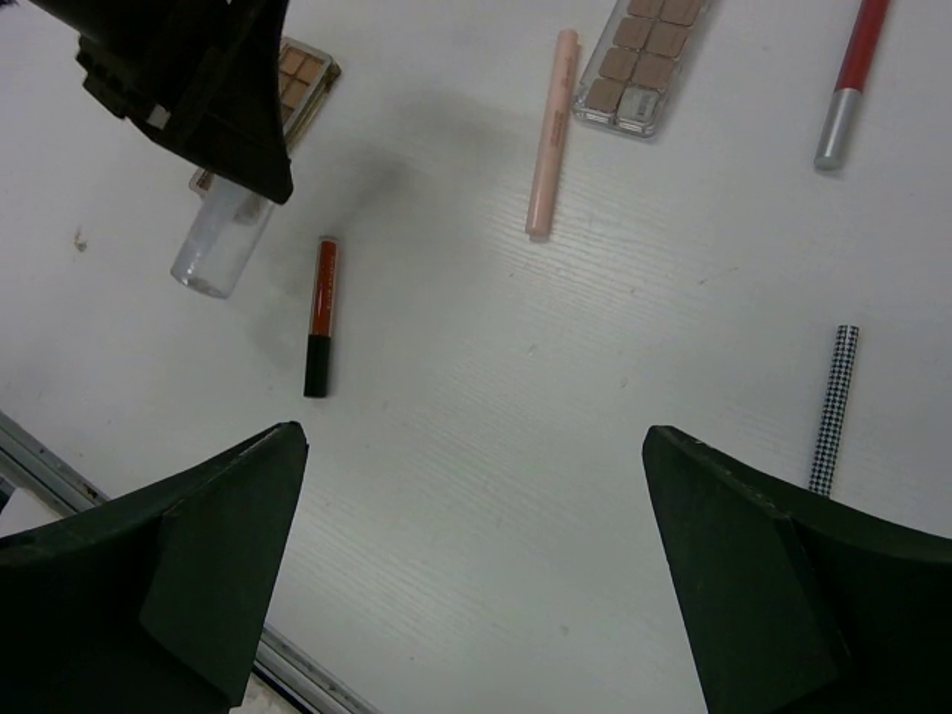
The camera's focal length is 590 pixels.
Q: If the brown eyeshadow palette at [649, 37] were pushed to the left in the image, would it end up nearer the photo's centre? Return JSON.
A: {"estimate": "yes"}
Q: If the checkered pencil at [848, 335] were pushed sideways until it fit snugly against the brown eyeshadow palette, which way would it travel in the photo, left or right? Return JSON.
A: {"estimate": "left"}
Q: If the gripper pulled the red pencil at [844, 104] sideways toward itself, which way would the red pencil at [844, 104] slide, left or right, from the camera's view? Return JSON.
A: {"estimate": "left"}
